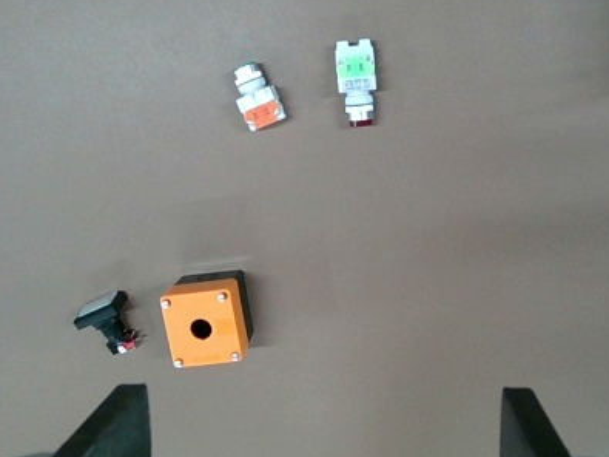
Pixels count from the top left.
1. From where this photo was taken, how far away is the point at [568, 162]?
Roughly 59.0 centimetres.
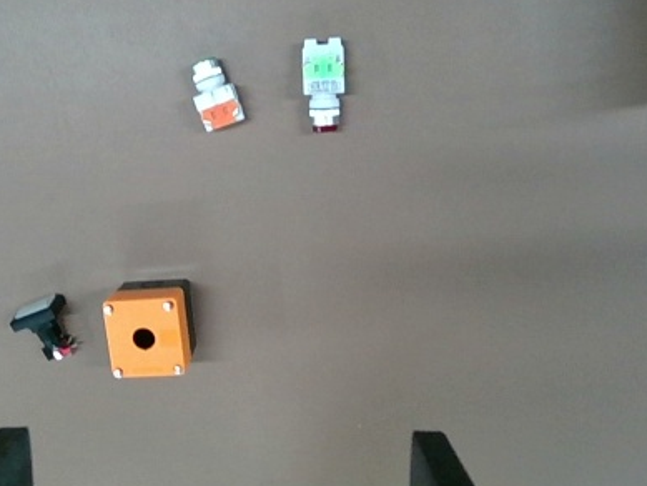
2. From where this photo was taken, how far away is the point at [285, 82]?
Roughly 60.2 centimetres.
